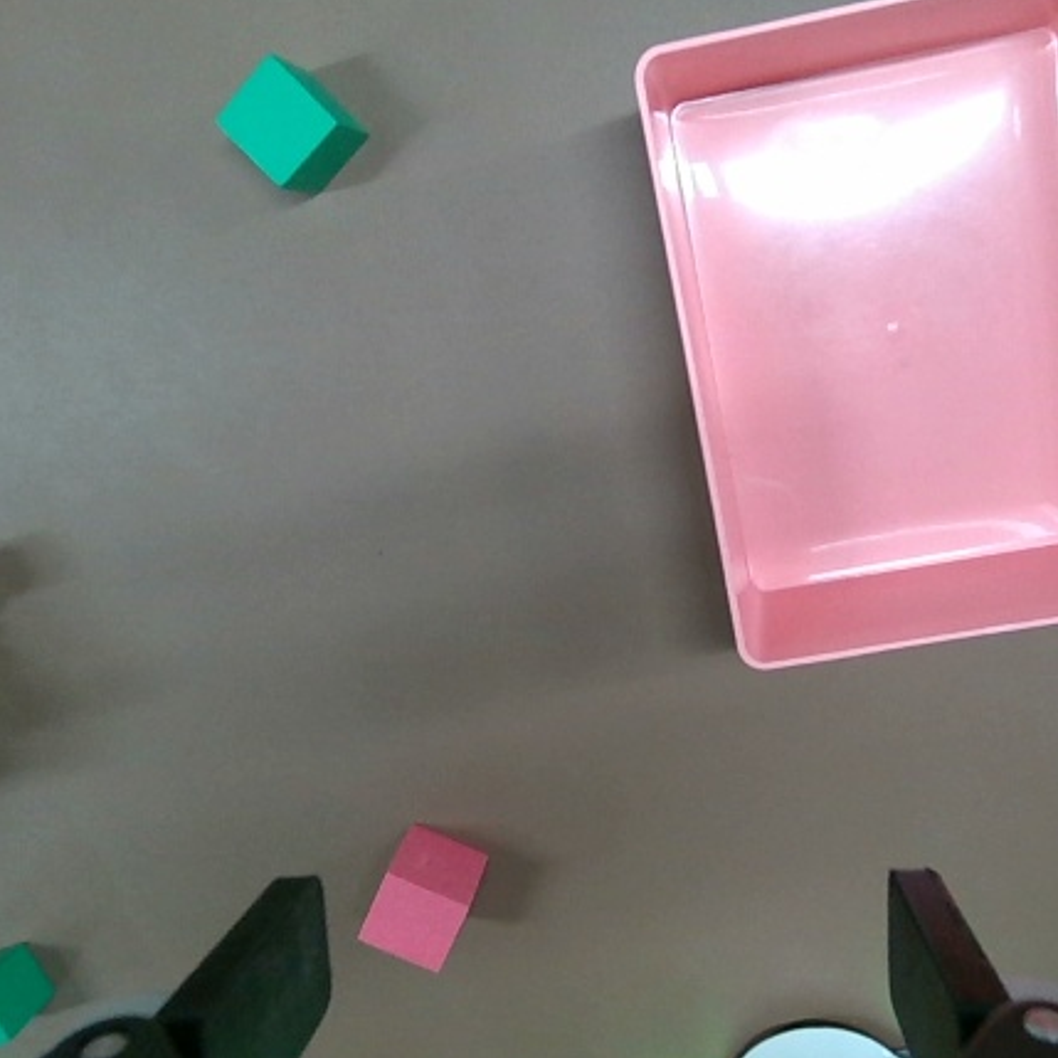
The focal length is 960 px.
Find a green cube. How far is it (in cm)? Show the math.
Location: (289, 127)
Endpoints: (254, 163), (327, 90)
Span in pixels = √((327 − 254)² + (163 − 90)²) = 103 px
Actual span ≈ 5.7 cm
Distance from the camera = focal length × actual span / span in pixels = 960 × 5.7 / 103 = 53.1 cm
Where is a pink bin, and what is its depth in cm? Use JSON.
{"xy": [908, 188], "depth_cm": 54.8}
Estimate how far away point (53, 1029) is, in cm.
75.4
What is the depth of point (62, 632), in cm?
65.3
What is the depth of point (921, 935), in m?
0.127
